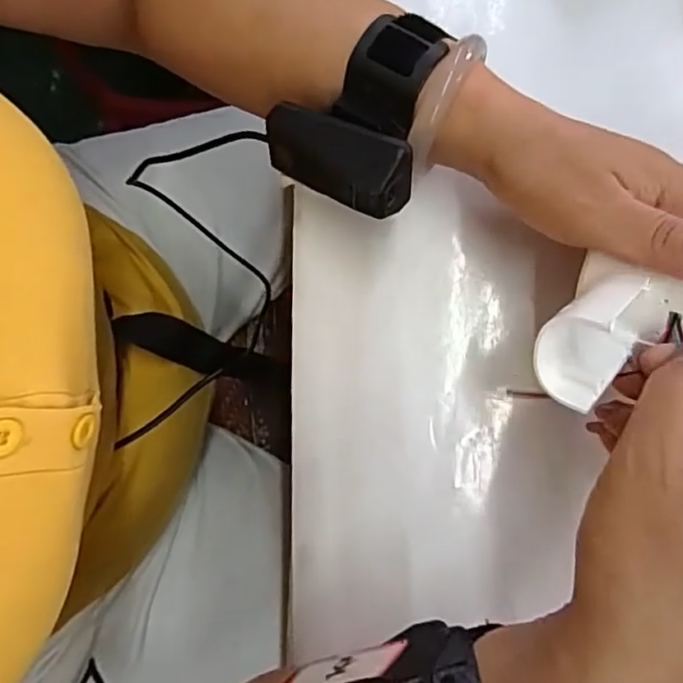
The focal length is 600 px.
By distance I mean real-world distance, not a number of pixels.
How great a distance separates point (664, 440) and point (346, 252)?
0.583 ft

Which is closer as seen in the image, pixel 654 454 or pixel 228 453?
pixel 654 454

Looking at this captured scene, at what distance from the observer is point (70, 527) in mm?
246

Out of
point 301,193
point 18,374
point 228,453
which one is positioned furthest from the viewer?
point 228,453

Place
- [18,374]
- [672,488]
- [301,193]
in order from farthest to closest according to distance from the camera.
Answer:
[301,193] → [18,374] → [672,488]

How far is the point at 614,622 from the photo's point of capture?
175 millimetres

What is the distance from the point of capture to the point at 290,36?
0.262 meters

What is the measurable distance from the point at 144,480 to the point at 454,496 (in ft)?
0.677

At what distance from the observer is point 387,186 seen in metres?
0.243

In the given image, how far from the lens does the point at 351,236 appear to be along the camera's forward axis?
306 millimetres

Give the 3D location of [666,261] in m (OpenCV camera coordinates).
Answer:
(0.121, -0.030, 0.206)

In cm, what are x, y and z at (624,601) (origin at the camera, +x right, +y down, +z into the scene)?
(8.4, 7.5, 17.4)

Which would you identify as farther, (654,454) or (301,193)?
(301,193)

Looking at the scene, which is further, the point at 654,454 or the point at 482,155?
the point at 482,155

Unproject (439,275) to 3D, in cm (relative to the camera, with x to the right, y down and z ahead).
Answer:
(5.3, -3.5, 30.3)

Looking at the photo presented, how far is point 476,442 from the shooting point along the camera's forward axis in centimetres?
29.8

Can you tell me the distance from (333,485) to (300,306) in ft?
0.299

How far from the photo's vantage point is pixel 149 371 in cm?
38.5

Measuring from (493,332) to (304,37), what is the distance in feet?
0.550

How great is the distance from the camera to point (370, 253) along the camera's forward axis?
304mm

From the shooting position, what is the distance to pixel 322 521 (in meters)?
0.306

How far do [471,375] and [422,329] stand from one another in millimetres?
34

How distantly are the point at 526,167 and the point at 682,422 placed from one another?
0.114m
